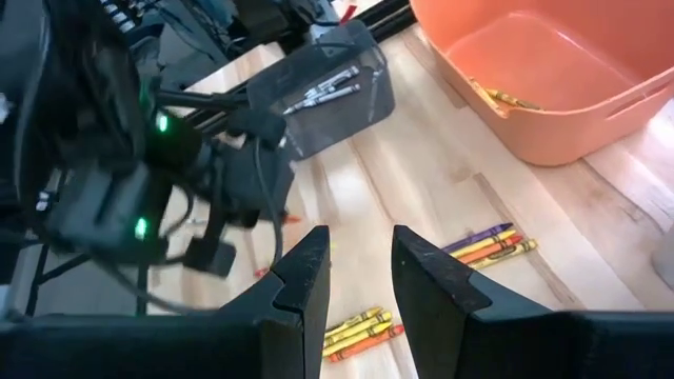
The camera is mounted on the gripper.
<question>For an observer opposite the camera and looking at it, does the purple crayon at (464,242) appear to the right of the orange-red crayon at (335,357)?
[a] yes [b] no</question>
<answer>b</answer>
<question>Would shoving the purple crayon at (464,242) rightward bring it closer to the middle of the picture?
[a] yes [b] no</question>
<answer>b</answer>
